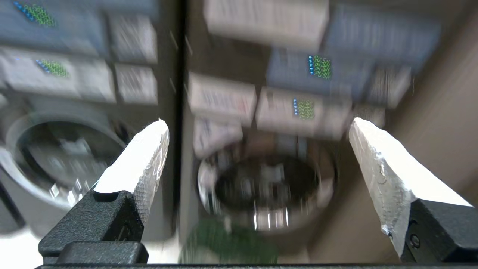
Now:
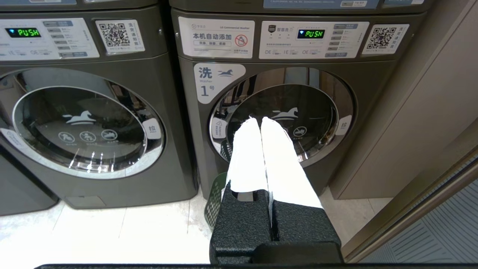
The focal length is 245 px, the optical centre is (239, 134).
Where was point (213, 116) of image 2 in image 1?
[205, 167]
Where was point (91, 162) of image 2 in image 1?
[74, 191]
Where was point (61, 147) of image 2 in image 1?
[48, 172]
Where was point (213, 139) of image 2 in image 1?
[200, 190]
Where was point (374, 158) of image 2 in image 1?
[355, 226]
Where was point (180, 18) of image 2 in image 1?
[191, 72]
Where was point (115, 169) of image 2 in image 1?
hidden
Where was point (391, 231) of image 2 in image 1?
out of view
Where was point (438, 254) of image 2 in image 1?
out of view
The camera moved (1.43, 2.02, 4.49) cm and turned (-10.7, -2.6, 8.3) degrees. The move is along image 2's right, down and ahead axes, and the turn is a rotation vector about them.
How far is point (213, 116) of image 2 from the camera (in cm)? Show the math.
In image 1: (205, 167)
Lens distortion: small
Corrected for the turn = (205, 167) rotated by (10.7, 2.6, -8.3) degrees = (218, 125)
Parallax in y = 125 - 116 = 9 px, too small to triangulate
Depth by eye ≈ 84.1 cm
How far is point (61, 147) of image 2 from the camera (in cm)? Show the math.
In image 1: (48, 172)
Lens distortion: small
Corrected for the turn = (48, 172) rotated by (10.7, 2.6, -8.3) degrees = (73, 151)
Parallax in x = 73 - 61 = 12 px
Pixels from centre = 73 - 239 = -166 px
Depth = (focal length · move right - pixels from centre · move ahead) / parallax = (245 · 1.43 - (-166) · 4.49) / 12 = (350.35 - (-745.34)) / 12 = 1095.69 / 12 = 91.3 cm
